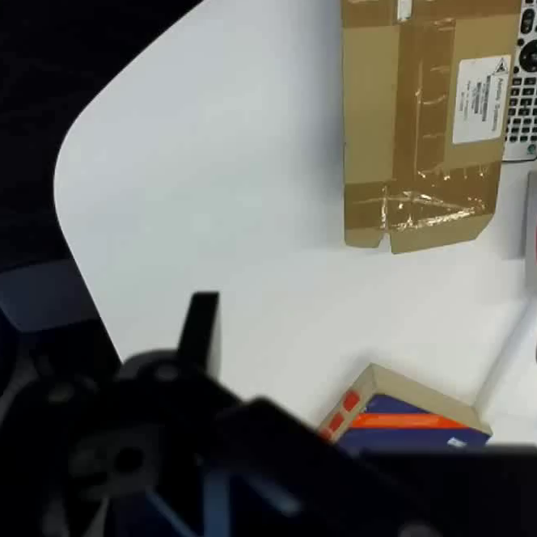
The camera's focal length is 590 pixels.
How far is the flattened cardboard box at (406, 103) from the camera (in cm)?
55.8
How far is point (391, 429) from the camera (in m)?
0.738
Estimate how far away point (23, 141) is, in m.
1.430
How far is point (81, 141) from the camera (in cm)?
58.7
